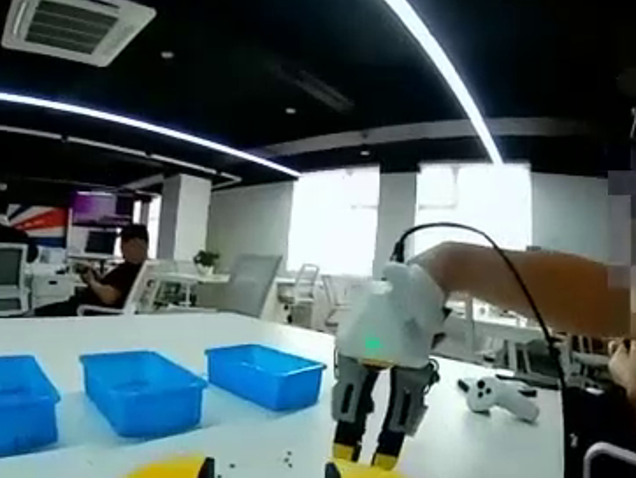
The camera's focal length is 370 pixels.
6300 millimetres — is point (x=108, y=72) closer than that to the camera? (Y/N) Y
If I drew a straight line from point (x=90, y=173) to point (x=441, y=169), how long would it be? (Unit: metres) 5.235 metres
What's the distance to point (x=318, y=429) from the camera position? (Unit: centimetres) 42.9 centimetres
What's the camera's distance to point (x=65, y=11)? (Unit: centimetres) 158.5 centimetres
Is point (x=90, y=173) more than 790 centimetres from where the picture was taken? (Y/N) N
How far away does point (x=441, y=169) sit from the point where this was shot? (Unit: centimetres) 478.1 centimetres
